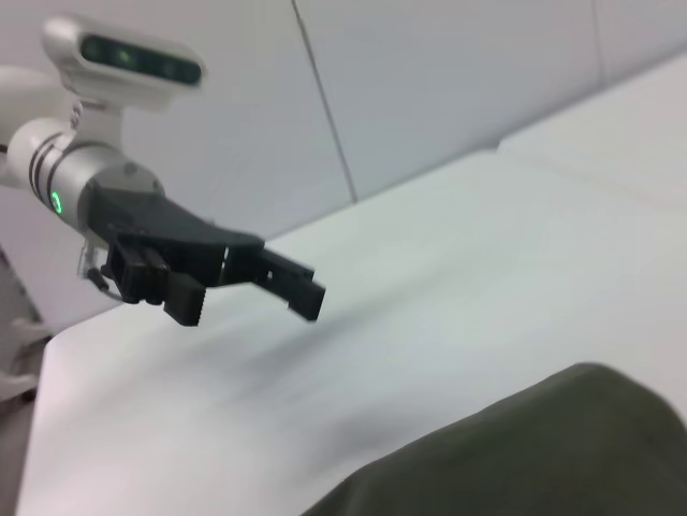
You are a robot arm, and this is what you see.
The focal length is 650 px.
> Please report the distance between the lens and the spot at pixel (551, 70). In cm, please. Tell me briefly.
Seen from the camera, the spot at pixel (551, 70) lies at a depth of 89.1 centimetres.
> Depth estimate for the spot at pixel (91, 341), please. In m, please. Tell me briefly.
Relative to the camera, the spot at pixel (91, 341) sits at a depth of 0.721 metres.
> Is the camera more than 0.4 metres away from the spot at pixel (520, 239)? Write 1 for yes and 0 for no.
1
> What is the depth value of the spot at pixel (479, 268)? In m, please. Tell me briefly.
The z-distance from the camera to the spot at pixel (479, 268) is 0.614 metres.
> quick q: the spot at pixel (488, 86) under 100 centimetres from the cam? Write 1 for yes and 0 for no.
1
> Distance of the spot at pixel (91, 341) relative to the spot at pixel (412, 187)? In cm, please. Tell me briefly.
Straight-line distance, the spot at pixel (412, 187) to the spot at pixel (91, 341): 43.3 centimetres.
